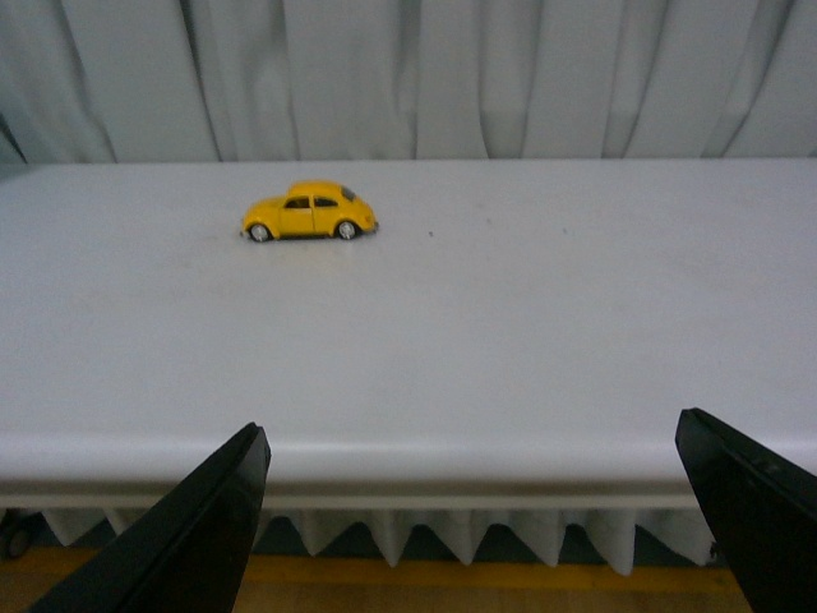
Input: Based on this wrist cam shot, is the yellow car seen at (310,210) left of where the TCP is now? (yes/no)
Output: Yes.
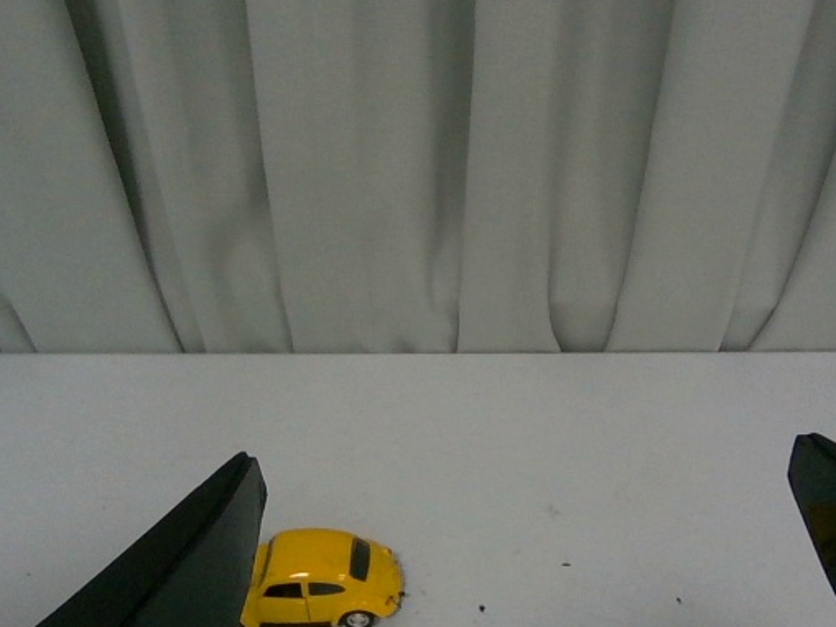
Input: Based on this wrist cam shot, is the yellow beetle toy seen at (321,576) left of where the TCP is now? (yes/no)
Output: Yes.
